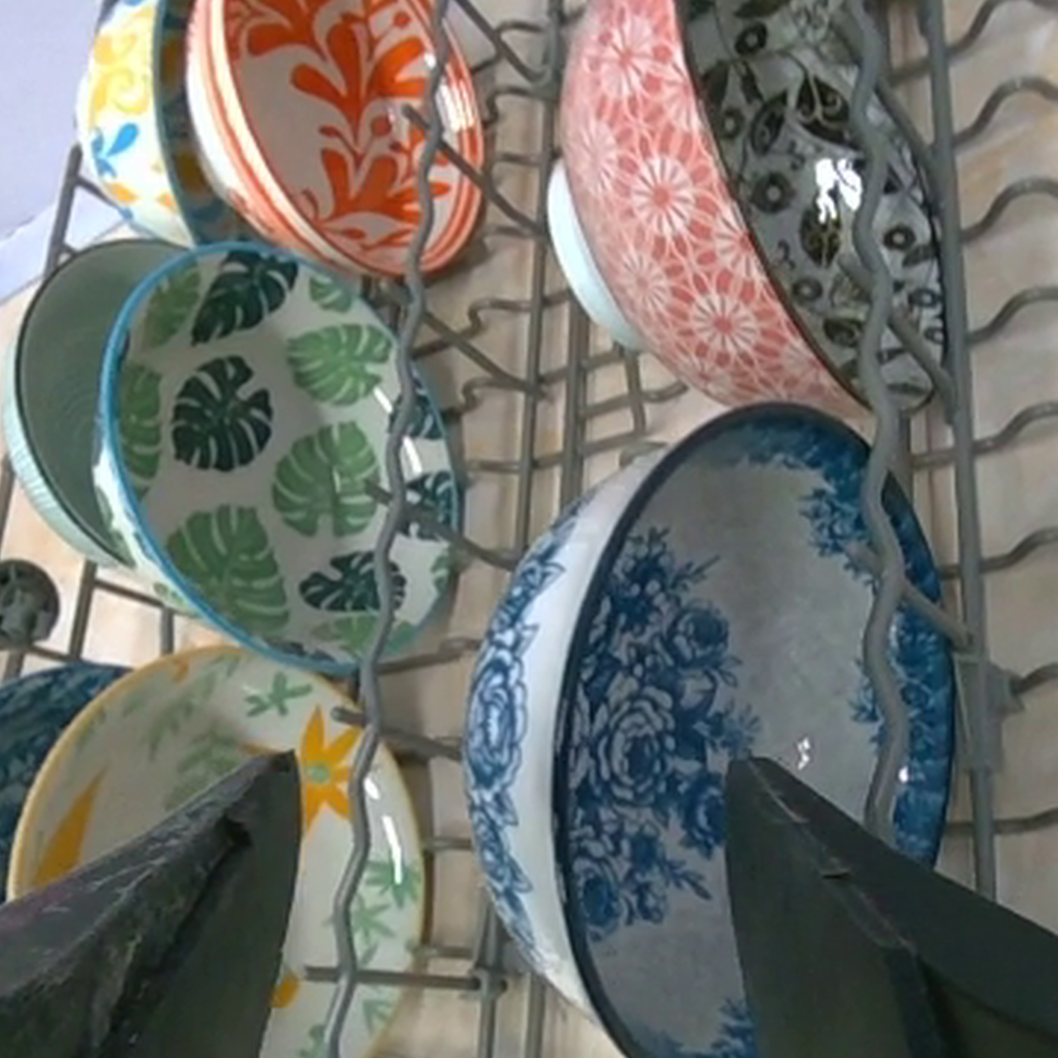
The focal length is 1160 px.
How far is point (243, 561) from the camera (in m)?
0.355
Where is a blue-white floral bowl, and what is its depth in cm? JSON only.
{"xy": [676, 635], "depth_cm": 24.3}
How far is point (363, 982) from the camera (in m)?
0.320
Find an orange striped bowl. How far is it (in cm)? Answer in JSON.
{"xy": [310, 25], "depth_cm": 38.8}
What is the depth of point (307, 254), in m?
0.351
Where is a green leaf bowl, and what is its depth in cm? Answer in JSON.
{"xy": [251, 372], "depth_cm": 36.0}
